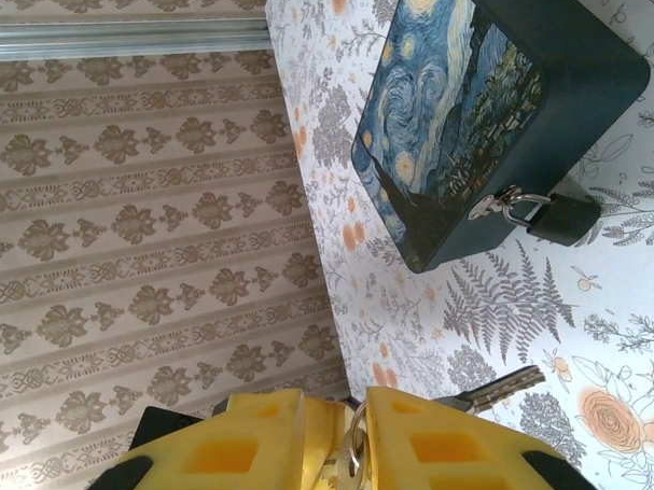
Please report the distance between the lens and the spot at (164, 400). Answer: 71.2 centimetres.
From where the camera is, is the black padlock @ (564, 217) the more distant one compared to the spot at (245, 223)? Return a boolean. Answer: False
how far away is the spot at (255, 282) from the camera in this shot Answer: 78.1 centimetres.
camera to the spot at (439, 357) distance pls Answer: 44.5 centimetres.
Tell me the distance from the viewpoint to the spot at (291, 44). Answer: 65.6 centimetres.
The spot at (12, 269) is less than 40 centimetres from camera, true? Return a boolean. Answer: False
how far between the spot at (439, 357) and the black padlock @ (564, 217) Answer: 24.3 centimetres.
